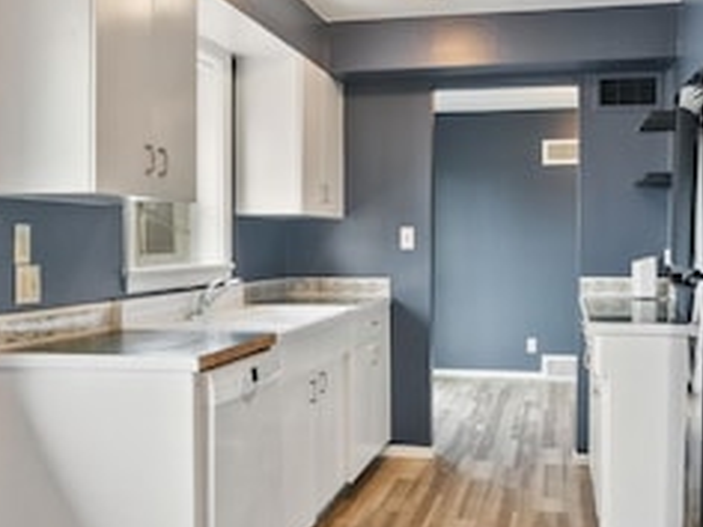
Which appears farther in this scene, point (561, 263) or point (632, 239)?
point (561, 263)

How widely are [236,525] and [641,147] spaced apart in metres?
3.14

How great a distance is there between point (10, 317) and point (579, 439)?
3.35 meters

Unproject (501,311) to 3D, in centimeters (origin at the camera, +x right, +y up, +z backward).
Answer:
(128, -41, -748)

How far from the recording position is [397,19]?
4.61m

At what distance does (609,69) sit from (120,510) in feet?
11.2

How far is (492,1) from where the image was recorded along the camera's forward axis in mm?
4274

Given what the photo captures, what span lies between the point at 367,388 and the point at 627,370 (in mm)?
1527

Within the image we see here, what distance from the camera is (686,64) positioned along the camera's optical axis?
3.97 metres

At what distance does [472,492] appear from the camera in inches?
167

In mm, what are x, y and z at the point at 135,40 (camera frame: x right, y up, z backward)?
(-622, 647, -2595)

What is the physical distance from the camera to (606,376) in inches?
126

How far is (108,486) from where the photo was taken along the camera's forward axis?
2.37 metres

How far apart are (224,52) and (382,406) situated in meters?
1.97

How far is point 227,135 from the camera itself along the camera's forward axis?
14.3 ft

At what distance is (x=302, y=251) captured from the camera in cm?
503

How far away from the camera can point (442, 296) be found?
298 inches

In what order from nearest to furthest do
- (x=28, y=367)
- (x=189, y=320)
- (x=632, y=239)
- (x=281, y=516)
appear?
1. (x=28, y=367)
2. (x=281, y=516)
3. (x=189, y=320)
4. (x=632, y=239)

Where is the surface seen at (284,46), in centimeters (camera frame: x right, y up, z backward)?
(-30, 100, -410)

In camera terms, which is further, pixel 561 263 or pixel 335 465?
pixel 561 263

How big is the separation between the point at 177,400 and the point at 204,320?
1278mm

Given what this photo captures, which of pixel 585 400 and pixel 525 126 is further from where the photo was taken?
pixel 525 126

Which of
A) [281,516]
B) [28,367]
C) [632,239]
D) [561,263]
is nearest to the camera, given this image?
[28,367]
